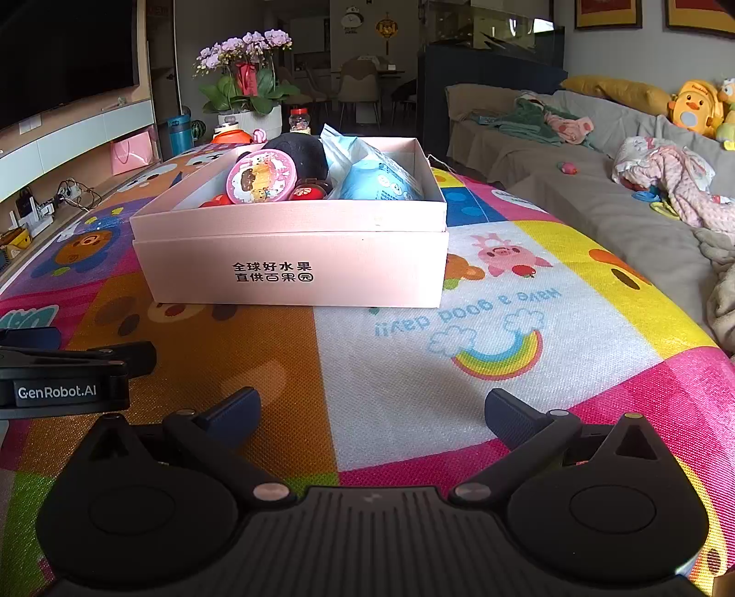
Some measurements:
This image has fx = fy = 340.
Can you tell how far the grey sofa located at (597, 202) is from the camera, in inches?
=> 25.4
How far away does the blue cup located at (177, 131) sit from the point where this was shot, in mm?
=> 710
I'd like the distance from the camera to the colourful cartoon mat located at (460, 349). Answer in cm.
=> 17.7
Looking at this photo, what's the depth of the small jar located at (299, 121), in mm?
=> 1141
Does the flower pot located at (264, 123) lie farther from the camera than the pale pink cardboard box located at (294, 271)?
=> yes
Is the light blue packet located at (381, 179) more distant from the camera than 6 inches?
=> yes
